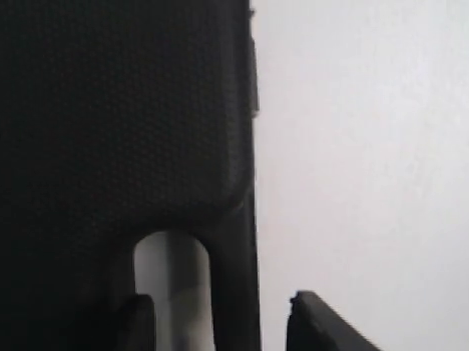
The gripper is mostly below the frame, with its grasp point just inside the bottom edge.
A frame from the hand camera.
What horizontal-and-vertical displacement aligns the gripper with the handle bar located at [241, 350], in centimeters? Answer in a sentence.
You point straight at the handle bar located at [241, 350] after moving 0.4 centimetres to the right and 0.5 centimetres down.

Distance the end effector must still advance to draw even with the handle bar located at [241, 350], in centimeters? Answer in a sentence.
The forward distance from the fingertips along the gripper's axis to the handle bar located at [241, 350] is 0.6 centimetres.

